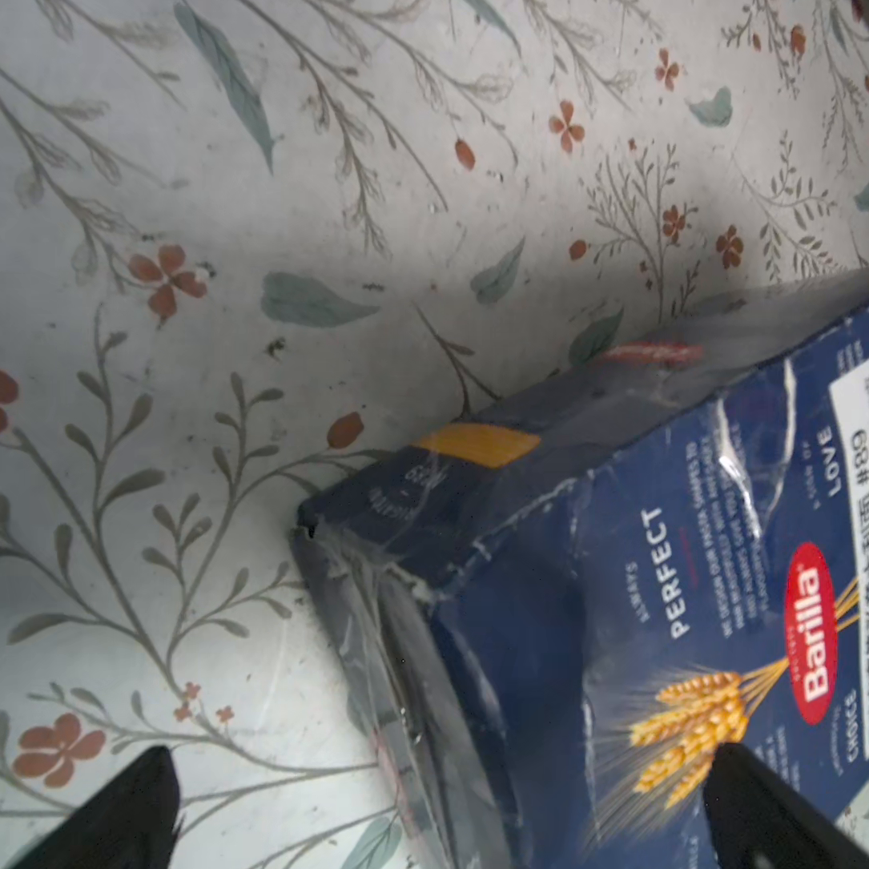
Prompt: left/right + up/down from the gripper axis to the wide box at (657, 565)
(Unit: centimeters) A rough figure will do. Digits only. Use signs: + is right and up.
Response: 5, 2

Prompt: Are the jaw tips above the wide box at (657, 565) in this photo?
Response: no

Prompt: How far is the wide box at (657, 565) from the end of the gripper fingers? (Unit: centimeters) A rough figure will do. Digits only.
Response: 6

